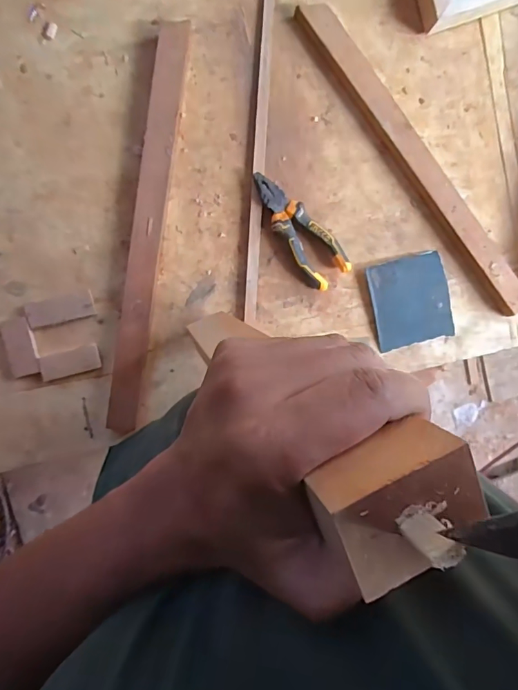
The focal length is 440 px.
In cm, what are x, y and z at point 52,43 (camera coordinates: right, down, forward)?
(-23.7, -34.5, 50.6)

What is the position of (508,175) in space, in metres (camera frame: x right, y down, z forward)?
(0.322, -0.219, 0.570)

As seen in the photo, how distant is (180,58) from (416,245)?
0.361 metres

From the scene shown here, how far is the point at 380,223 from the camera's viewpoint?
1.826 ft

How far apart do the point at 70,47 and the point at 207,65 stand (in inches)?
6.20

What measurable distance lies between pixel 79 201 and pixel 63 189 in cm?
2.3

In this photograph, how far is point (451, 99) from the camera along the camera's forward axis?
21.83 inches

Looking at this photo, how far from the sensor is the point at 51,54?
19.97 inches

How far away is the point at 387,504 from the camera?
125 millimetres

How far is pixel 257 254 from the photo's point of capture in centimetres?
53.7

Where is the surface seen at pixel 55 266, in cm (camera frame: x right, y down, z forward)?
(-23.7, -9.1, 51.6)

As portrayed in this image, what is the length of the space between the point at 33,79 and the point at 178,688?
0.599 metres

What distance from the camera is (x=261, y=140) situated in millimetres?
531

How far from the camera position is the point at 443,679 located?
136mm

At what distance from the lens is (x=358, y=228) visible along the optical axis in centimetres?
55.2

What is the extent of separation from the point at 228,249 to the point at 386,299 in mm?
204

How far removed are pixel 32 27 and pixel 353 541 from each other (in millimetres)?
628

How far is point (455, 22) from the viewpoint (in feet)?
1.726
